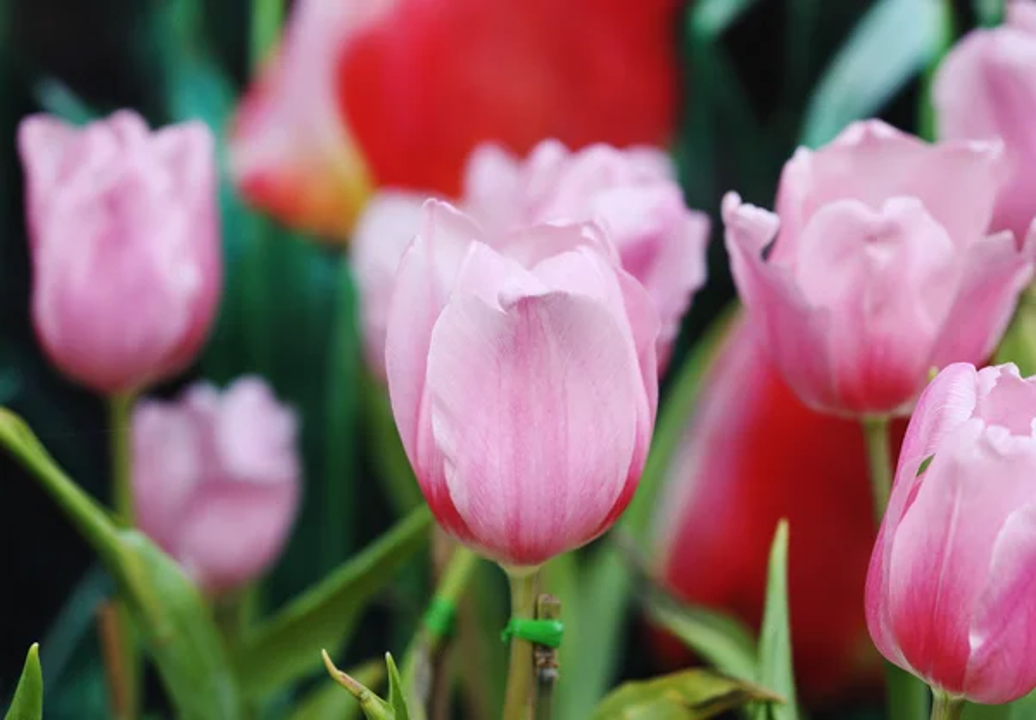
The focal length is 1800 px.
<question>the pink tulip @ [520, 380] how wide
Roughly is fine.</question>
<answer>2 in.</answer>
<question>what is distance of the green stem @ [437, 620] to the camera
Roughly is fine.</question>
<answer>14 in.</answer>
